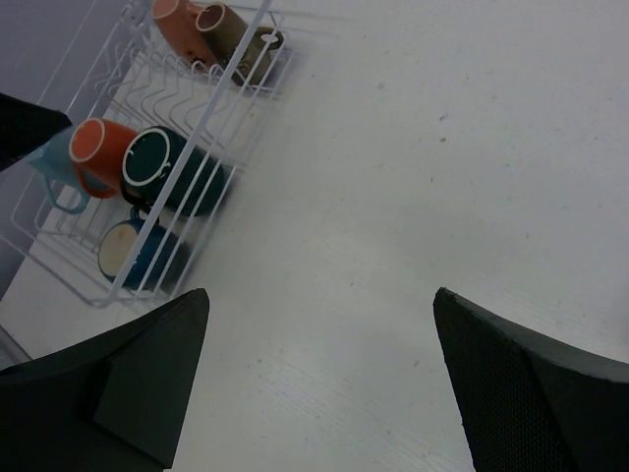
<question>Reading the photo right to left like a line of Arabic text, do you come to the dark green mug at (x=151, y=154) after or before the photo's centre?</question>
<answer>after</answer>
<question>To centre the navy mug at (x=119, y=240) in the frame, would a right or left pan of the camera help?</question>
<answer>left</answer>
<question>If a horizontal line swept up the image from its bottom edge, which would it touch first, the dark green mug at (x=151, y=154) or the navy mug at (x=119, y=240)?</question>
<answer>the navy mug</answer>
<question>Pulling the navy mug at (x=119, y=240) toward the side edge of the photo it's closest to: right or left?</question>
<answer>left</answer>
